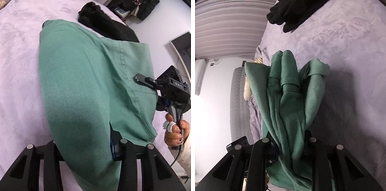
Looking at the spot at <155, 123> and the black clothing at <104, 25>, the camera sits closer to the black clothing at <104, 25>.
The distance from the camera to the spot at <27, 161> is 1.6 inches.
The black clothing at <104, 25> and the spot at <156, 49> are 44.8 inches apart.
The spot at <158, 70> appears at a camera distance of 37.6 inches.
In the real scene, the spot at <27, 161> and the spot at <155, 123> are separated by 17.4 inches, point to point.
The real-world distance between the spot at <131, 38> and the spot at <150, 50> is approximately 37.5 inches.
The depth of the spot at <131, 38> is 15.4 inches.
